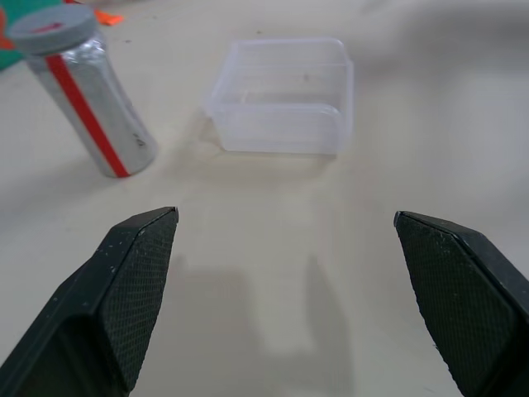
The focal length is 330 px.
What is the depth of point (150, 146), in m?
0.25
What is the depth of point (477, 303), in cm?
6.5
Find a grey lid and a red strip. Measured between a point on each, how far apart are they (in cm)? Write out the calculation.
Grey lid: pixel (54, 29), depth ~ 17.0 cm
Red strip: pixel (58, 66), depth ~ 17.9 cm
Gap across the image ~ 1.6 cm
Depth gap = 17.9 - 17.0 = 0.9 cm
Total distance = sqrt(gap across the image**2 + depth gap**2) = sqrt(1.6**2 + 0.9**2) = 1.8 cm
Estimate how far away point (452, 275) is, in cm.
7.3
